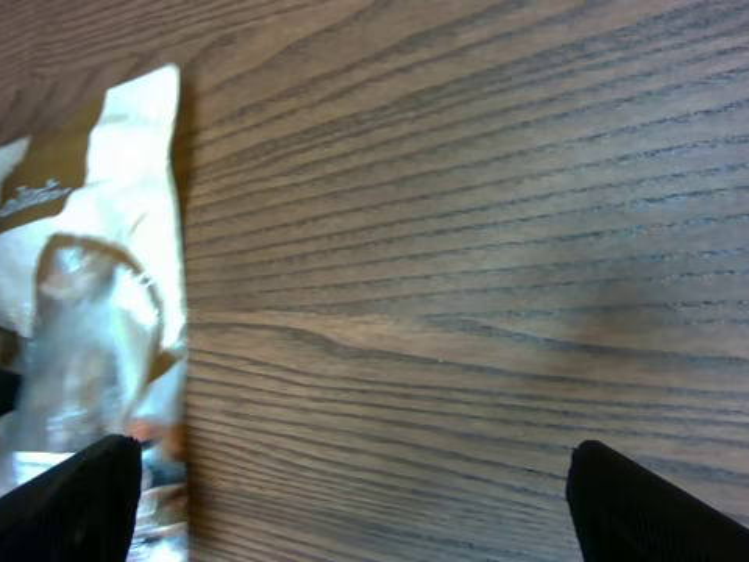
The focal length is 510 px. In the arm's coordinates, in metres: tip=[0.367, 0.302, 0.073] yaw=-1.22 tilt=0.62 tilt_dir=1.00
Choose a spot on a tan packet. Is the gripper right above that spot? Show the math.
Tan packet: at (75, 233)
Spot straight below the gripper: (454, 395)
Offset right in the image ≈ -0.156 m
Offset up in the image ≈ 0.059 m
Image right, in the arm's axes = (cos(yaw), sin(yaw)) = (cos(-1.22), sin(-1.22)) = (0.344, -0.939)
Image up, in the arm's axes = (-sin(yaw), cos(yaw)) = (0.939, 0.344)
Move = offset right * image right + offset up * image up = -0.156 * (0.344, -0.939) + 0.059 * (0.939, 0.344) = (0.002, 0.167) m
Goal = tip + move = (0.367, 0.302) + (0.002, 0.167) = (0.369, 0.469) m
Distance to move = sqrt(0.002^2 + 0.167^2) = 0.167 m
Lined up (within 0.02 m)? 0.167 >= 0.02, so no
